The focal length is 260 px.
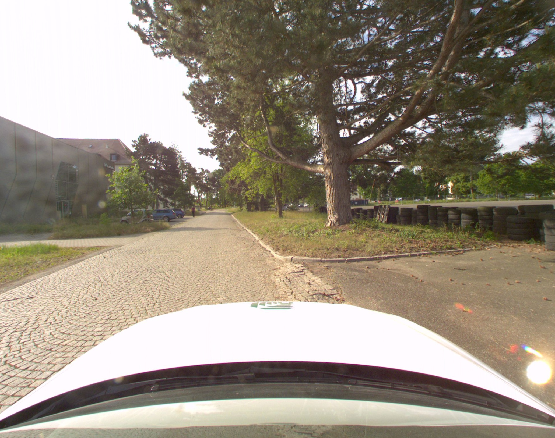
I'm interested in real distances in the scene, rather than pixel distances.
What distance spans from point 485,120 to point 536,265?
11.6ft

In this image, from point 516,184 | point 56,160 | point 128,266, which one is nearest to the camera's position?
point 128,266

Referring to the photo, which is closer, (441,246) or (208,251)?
(441,246)

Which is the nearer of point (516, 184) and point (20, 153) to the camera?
point (20, 153)

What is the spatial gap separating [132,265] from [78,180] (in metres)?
37.1

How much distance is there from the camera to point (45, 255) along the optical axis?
901cm

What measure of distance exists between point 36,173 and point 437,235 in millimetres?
36263

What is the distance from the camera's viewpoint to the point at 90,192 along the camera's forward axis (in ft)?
125

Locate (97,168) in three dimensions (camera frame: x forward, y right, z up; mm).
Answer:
(40315, -28848, 7924)

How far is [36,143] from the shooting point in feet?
87.8

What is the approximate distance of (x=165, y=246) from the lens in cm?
1048

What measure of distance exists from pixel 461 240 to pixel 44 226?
953 inches

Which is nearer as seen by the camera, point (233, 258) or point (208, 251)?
point (233, 258)

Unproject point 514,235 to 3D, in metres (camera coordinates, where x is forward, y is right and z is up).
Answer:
(8.73, 7.59, -0.49)

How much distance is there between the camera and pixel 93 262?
24.8 feet

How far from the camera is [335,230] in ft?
31.4

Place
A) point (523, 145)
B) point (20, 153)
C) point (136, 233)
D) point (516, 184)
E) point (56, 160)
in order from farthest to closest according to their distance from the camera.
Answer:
point (516, 184), point (56, 160), point (20, 153), point (136, 233), point (523, 145)

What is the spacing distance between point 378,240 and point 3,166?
32257 mm

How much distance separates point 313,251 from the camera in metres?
7.25

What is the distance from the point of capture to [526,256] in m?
6.40

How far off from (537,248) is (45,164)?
130ft

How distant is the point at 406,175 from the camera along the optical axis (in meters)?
14.8

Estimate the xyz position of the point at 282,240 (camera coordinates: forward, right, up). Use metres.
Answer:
(9.46, 0.16, -0.76)
